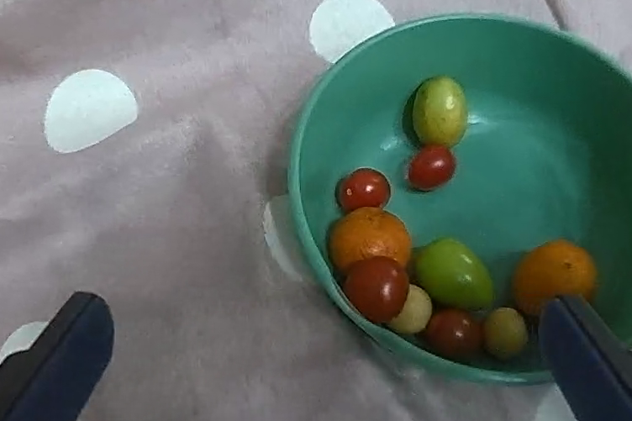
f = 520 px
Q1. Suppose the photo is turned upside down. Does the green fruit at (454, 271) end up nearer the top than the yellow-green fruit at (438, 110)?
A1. Yes.

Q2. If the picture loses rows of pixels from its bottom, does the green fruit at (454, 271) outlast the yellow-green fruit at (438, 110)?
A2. No.

